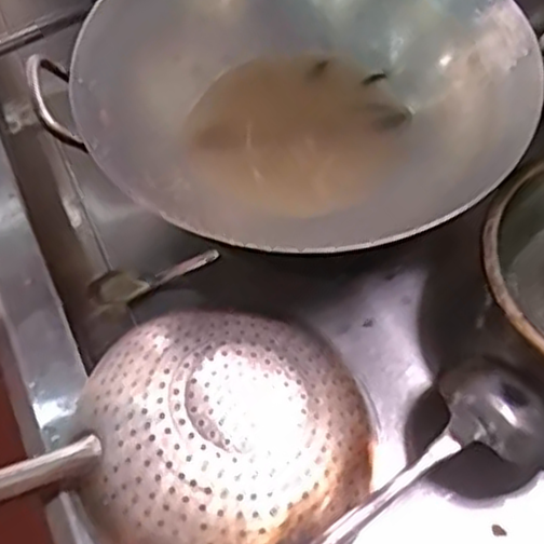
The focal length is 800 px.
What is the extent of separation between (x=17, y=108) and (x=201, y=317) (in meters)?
0.483

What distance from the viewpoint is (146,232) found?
1023 mm

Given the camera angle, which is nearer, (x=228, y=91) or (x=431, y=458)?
(x=431, y=458)

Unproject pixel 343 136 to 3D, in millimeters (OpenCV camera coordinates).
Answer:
(91, -171, 1011)

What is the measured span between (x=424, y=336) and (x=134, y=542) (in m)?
0.376

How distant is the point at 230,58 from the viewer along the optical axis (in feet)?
3.311

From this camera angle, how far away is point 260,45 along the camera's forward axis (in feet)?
3.335

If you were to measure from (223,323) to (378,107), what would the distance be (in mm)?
393

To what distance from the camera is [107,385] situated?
0.755 metres

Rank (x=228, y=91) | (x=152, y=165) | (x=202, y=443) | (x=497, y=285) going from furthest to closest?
1. (x=228, y=91)
2. (x=152, y=165)
3. (x=497, y=285)
4. (x=202, y=443)

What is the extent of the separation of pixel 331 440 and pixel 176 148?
0.392 m

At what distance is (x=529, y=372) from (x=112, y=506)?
0.454 metres

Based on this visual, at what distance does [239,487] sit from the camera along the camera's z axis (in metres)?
0.688

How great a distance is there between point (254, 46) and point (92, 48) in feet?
0.716

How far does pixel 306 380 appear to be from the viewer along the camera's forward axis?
29.48 inches

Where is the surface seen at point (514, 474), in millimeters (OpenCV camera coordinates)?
(225, 188, 778)

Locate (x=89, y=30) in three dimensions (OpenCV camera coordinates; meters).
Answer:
(-0.212, -0.280, 0.904)

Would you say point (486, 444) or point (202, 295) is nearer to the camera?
point (486, 444)

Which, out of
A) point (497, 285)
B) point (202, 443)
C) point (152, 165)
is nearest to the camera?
point (202, 443)

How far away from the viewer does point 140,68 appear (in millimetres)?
948

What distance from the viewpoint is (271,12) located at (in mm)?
1011

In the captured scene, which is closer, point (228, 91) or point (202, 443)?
point (202, 443)

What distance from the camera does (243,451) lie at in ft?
2.280
